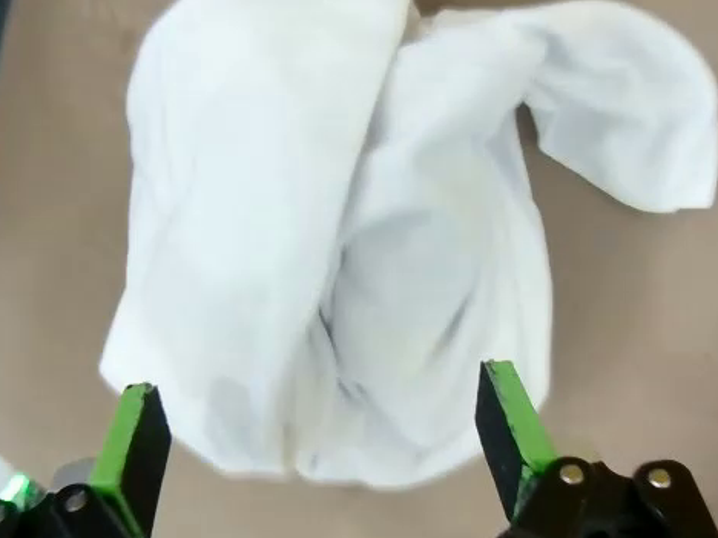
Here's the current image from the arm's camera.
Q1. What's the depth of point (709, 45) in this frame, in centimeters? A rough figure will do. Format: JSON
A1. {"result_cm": 21}

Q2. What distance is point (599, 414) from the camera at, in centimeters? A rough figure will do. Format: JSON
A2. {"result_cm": 29}

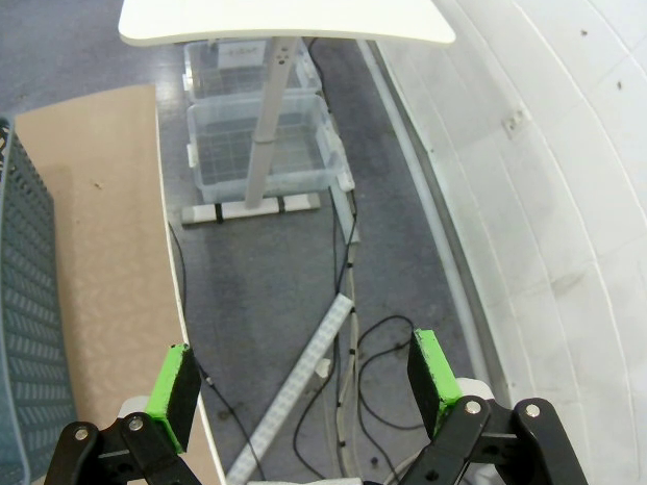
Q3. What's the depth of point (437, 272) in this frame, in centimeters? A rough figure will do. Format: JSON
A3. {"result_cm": 142}

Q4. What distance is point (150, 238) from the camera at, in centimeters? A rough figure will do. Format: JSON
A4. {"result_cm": 35}

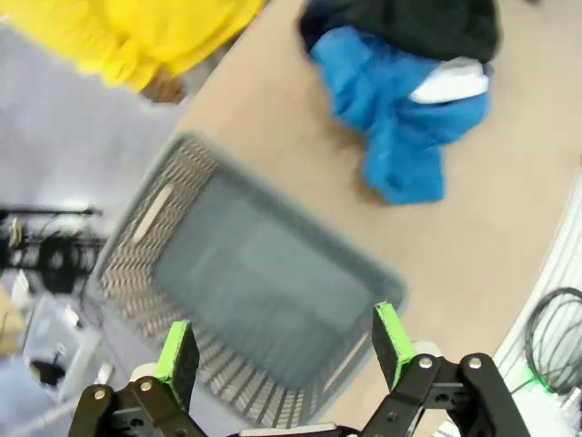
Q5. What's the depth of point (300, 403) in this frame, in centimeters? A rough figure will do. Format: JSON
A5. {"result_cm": 37}

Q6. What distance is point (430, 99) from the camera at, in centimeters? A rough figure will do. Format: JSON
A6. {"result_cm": 35}

